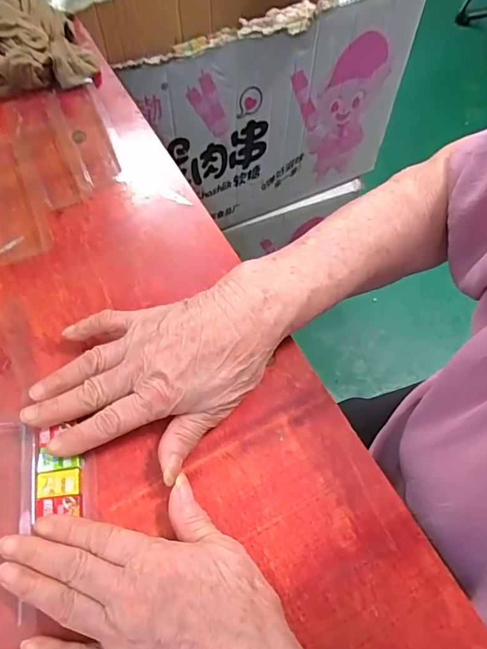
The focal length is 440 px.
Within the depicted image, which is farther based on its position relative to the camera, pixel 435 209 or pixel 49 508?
pixel 435 209

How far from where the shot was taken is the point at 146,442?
0.921ft

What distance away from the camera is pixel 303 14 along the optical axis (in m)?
0.636

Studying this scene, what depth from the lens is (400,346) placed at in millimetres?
1115

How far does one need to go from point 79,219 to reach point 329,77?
50.5 cm

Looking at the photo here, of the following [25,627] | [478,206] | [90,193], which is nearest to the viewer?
[25,627]

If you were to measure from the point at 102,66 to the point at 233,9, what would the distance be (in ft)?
2.373

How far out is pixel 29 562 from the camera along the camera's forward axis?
0.223 m

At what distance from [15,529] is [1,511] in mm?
15

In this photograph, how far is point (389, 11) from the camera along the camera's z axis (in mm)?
699

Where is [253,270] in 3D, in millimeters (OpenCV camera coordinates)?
(6, -30, 290)

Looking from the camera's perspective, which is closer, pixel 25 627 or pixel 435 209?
pixel 25 627

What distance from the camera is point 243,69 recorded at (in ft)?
2.115

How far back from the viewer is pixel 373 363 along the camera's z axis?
3.594ft

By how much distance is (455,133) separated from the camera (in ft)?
5.102

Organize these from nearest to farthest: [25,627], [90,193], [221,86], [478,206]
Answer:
1. [25,627]
2. [478,206]
3. [90,193]
4. [221,86]

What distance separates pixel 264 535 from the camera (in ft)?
0.821

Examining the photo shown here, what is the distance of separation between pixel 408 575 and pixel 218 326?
0.190 metres

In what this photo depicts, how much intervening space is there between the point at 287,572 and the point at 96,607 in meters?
0.110

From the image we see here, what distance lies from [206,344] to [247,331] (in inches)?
1.04

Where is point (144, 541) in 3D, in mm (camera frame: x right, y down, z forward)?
(-55, 121, 221)

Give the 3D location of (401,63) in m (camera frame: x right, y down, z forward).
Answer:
(0.245, -0.392, 0.784)
